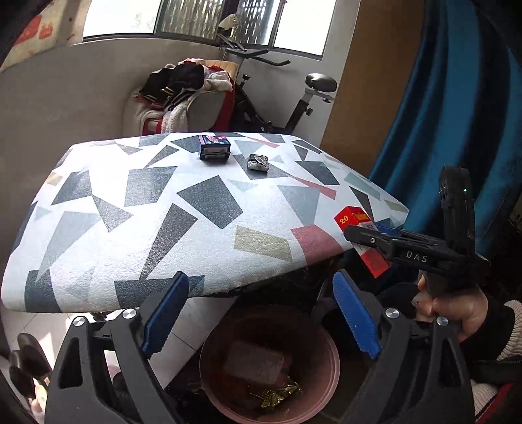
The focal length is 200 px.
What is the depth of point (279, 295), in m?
0.78
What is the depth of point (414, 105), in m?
0.53
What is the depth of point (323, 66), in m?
1.10
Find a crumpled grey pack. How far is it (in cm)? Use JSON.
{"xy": [258, 162], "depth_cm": 47.5}
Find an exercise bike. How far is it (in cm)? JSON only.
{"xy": [321, 83], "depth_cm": 96.0}
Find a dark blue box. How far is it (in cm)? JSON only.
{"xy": [214, 147], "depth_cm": 47.6}
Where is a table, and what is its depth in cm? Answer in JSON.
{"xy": [147, 228], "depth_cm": 27.2}
